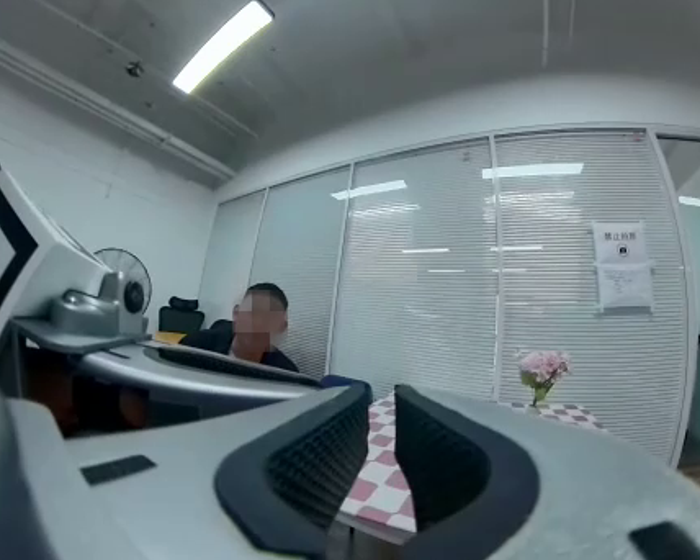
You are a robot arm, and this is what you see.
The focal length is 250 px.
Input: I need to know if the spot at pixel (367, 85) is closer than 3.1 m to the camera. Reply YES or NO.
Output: YES.
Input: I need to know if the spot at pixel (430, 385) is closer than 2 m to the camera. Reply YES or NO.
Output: YES.
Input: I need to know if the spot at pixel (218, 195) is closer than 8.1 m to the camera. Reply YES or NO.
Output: YES.
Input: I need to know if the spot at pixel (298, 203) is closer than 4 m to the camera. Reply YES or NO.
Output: YES.
